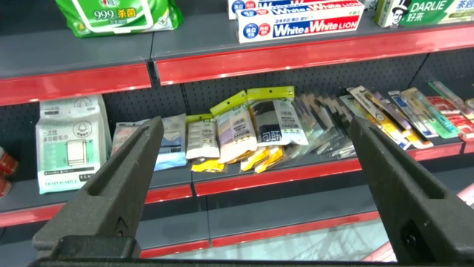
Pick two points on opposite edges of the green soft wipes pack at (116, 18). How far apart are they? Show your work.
Real size: about 19.6 cm
Opposite edges: (66, 18), (182, 18)
Size in the image = 182 - 66 = 116 px
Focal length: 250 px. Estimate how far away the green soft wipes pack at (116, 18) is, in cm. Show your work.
Depth = focal length * real size / size in the image = 250 * 19.6 / 116 = 42.2 cm
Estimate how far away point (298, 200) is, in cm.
105.0
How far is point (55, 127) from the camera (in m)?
0.70
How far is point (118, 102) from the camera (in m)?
0.79
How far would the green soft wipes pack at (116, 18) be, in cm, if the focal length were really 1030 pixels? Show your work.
Depth = focal length * real size / size in the image = 1030 * 19.6 / 116 = 174.0 cm
